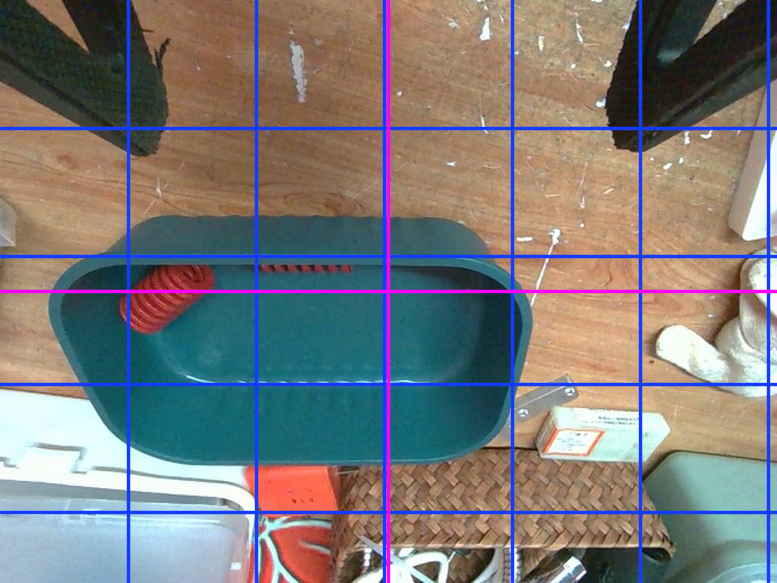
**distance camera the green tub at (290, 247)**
about 221 millimetres

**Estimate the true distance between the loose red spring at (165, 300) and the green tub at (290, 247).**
about 101 millimetres

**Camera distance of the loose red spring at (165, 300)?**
about 271 millimetres

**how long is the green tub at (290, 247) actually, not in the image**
about 244 millimetres

